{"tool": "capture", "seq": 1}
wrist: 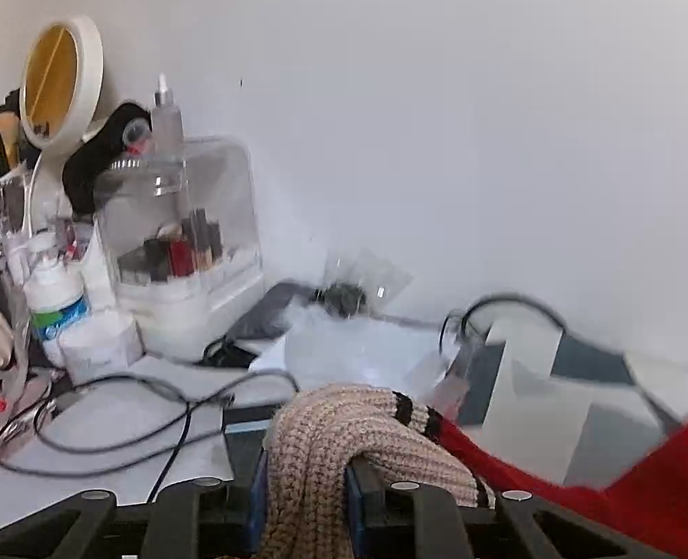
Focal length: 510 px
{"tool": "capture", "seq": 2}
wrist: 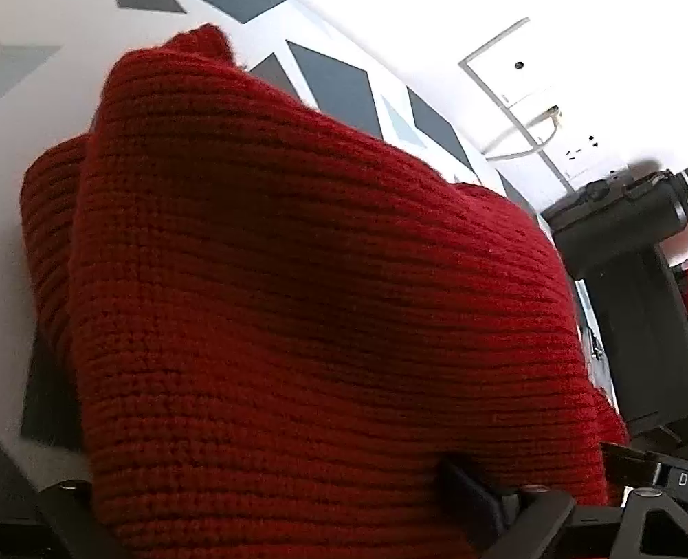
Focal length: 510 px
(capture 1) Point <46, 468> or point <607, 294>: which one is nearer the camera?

point <46, 468>

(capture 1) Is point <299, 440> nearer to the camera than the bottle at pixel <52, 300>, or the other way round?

Should be point <299, 440>.

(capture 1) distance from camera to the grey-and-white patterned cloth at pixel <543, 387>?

53.6 centimeters.

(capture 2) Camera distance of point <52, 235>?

That's 12.8 centimeters.

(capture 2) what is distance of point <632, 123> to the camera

That's 60.3 centimeters.

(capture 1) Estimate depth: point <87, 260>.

61.8 centimeters from the camera.

